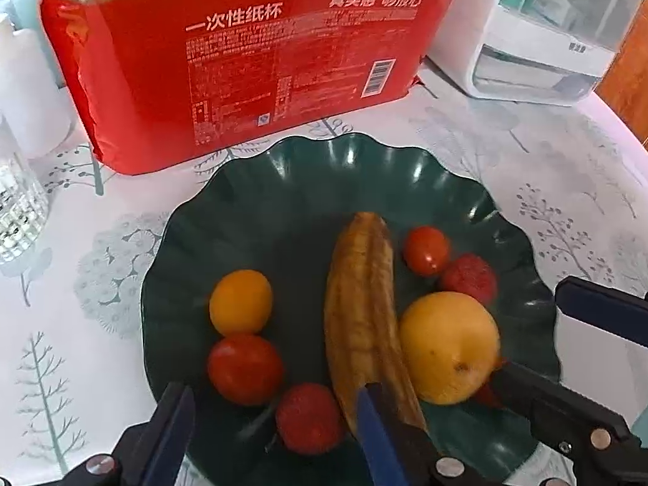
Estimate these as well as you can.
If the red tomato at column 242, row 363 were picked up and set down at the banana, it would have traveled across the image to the right.
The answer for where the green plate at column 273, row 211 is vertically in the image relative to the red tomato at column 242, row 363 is up.
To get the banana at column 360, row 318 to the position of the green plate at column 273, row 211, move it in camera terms 0.037 m to the left, 0.061 m up and 0.067 m forward.
